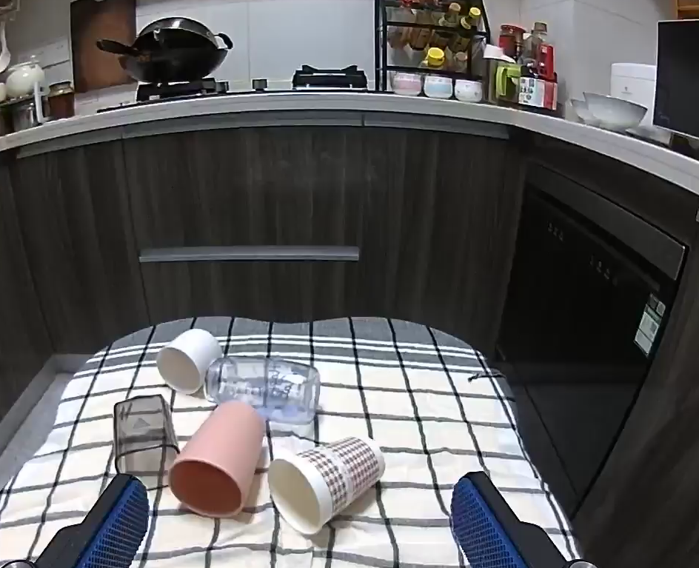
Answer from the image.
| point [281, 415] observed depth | 48 centimetres |
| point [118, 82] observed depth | 144 centimetres |
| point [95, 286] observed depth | 119 centimetres |
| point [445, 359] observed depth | 64 centimetres |
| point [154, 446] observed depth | 45 centimetres |
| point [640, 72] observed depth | 85 centimetres |
